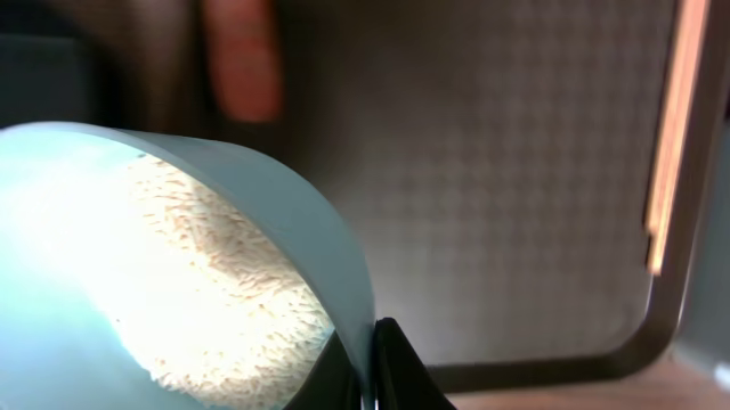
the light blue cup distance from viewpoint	0.127 metres
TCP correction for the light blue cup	Left: 0.102 metres, down: 0.035 metres
